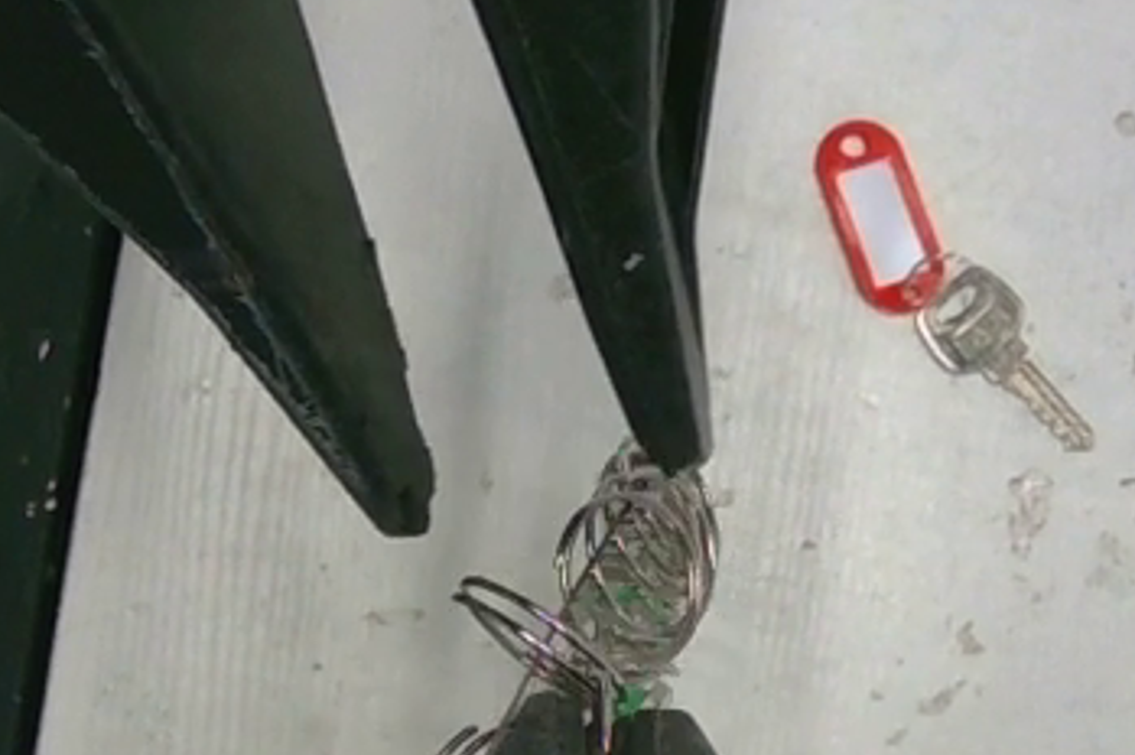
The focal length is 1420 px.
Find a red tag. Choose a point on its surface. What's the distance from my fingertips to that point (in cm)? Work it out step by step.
Where the fingertips would meet: at (605, 730), depth ~ 14.9 cm
Red tag: at (869, 187), depth ~ 34.6 cm
Ahead = object depth - fingertip depth = 34.6 - 14.9 = 19.7 cm
Right of the fingertips ~ 6.1 cm
Down from the fingertips ~ -10.9 cm
Distance = sqrt(ahead**2 + right**2 + down**2) = sqrt(19.7**2 + 6.1**2 + (-10.9)**2) = 23.3 cm
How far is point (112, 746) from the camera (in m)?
0.332
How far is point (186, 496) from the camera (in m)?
0.336
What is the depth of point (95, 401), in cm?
33.9
